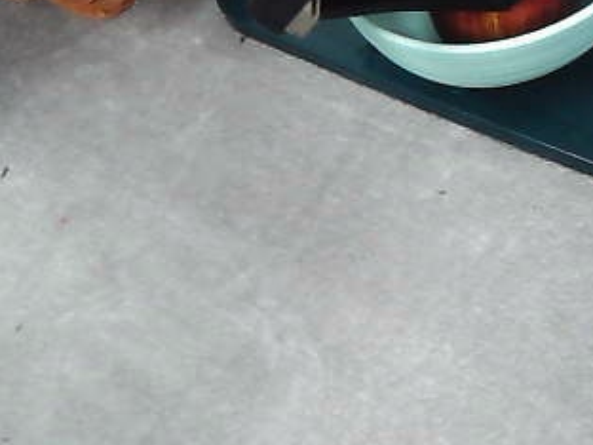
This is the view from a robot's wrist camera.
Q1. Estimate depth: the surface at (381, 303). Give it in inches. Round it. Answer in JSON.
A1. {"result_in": 12}

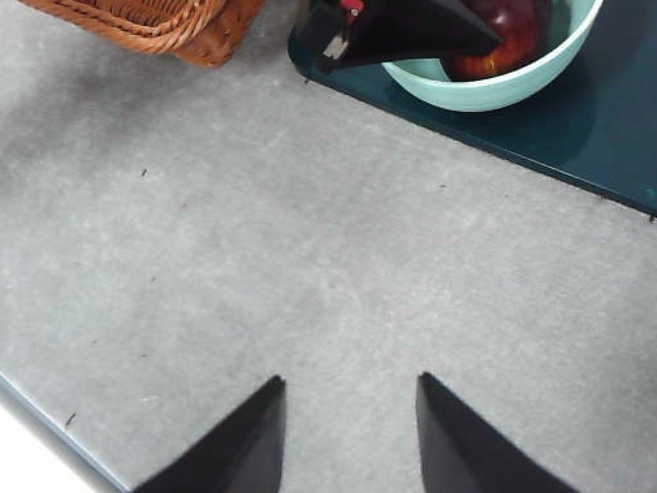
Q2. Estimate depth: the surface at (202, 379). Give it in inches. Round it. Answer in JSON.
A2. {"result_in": 13}

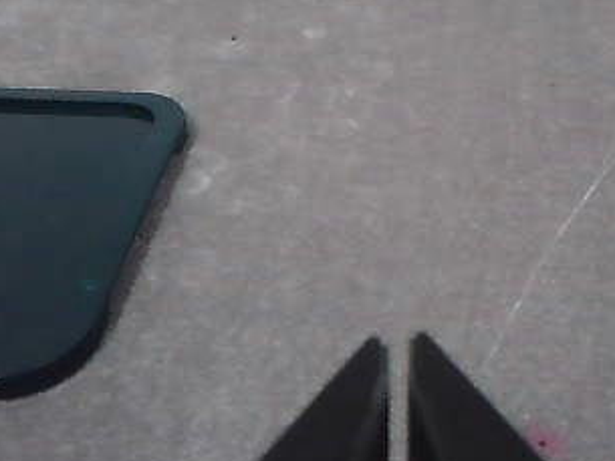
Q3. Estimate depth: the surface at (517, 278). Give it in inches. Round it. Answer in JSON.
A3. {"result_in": 12}

